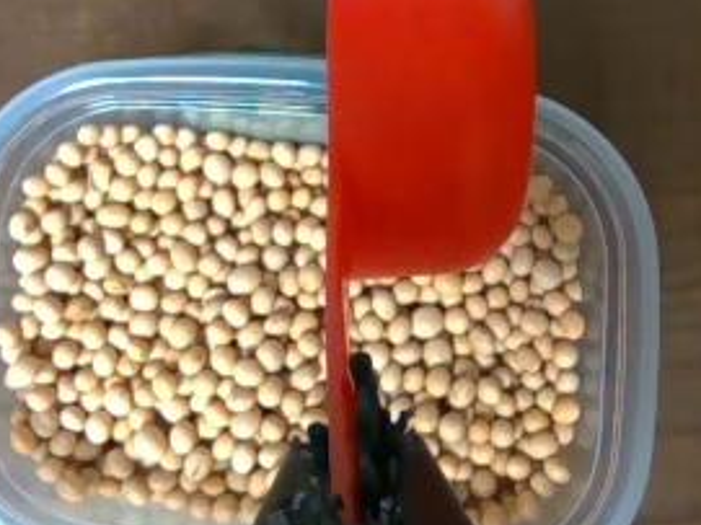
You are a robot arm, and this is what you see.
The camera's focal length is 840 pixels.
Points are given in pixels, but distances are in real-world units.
How far off is the spot at (518,321) from the spot at (622,451)? Answer: 0.036 metres
How far off is the spot at (552,210) from the spot at (562,187)? Answer: 0.007 metres
How far off is the spot at (34,133) from the spot at (50,47)? Answer: 0.086 metres
Give me the range from the camera to the spot at (534,433). Answer: 0.198 metres
Depth of the spot at (50,47) minus depth of the spot at (562,187)? Answer: 0.069 metres
Can you tell how far the spot at (518,321) is from the camera? Answer: 0.200 metres
Give me the depth of the spot at (622,451). Answer: 0.184 metres
how about the spot at (552,210), is it farther than 0.4 metres from the camera
Return a boolean. Answer: False
